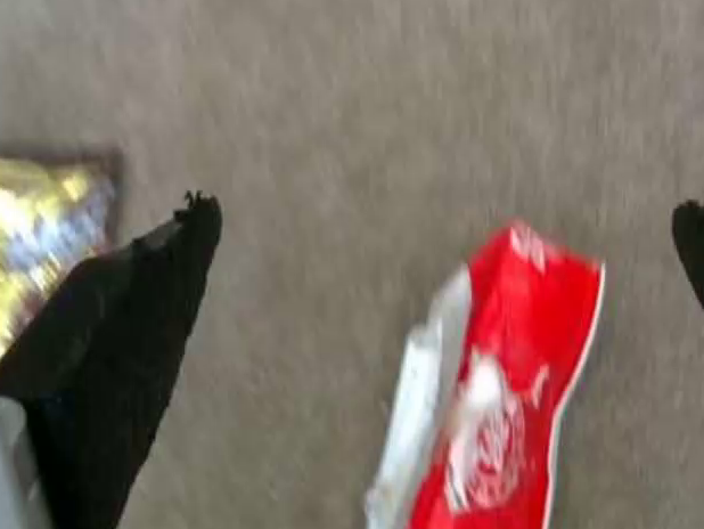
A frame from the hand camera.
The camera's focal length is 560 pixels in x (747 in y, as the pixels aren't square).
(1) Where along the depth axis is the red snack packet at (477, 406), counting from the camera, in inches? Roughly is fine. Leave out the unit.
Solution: 9
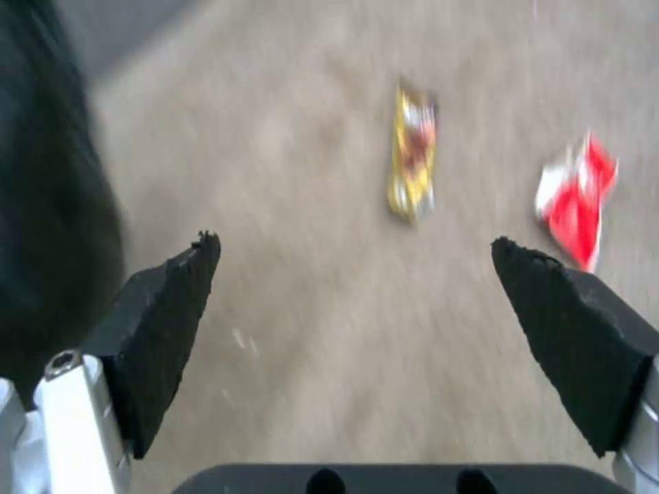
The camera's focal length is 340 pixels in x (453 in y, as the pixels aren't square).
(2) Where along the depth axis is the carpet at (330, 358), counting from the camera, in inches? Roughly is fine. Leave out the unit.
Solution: 16
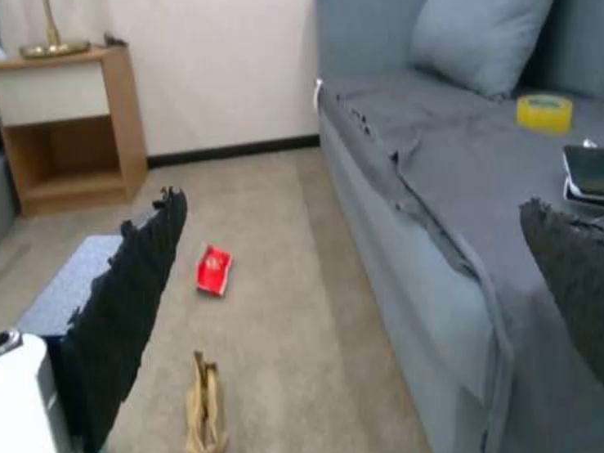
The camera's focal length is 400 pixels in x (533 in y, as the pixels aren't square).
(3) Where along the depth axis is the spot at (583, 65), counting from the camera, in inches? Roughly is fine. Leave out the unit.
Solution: 42
